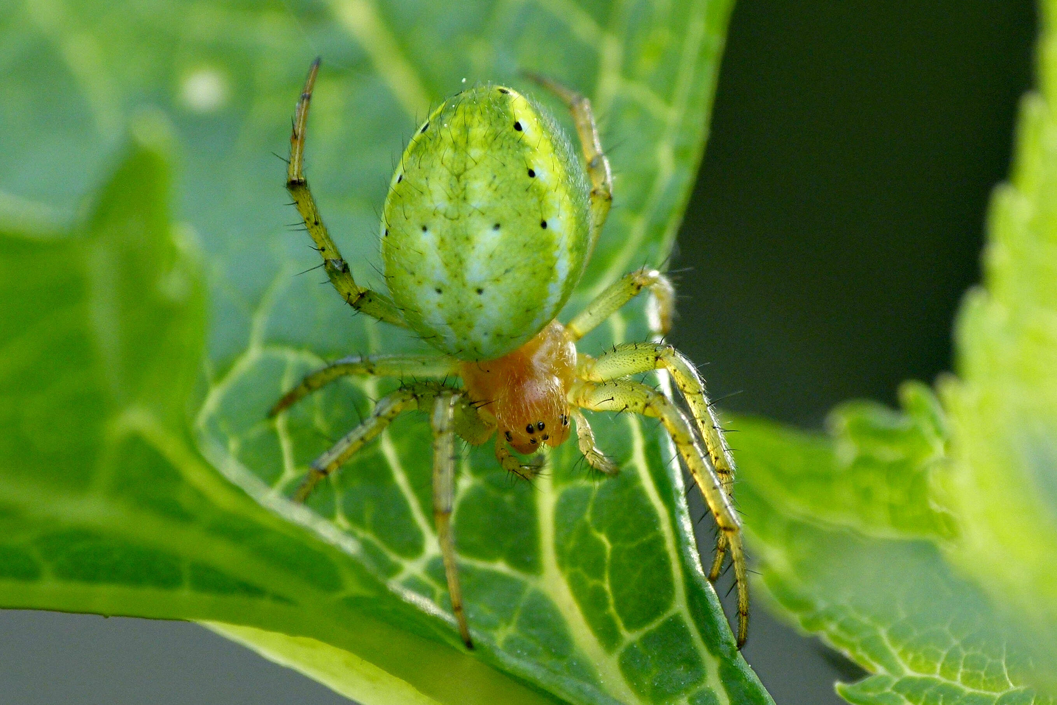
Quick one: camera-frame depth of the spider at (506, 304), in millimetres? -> ~29 mm
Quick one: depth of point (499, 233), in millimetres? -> ~28 mm
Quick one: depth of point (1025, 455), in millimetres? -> ~23 mm
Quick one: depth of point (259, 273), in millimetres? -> ~28 mm
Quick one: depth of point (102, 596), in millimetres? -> ~22 mm
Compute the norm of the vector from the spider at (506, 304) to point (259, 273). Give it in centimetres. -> ~0.4 cm
